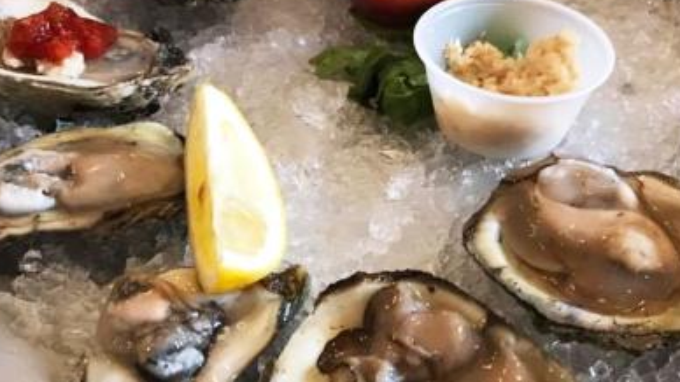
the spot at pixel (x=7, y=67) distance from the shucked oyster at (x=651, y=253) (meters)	0.215
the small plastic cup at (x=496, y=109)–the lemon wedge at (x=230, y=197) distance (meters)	0.095
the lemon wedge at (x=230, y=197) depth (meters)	0.512
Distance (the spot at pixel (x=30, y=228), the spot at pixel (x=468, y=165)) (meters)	0.142
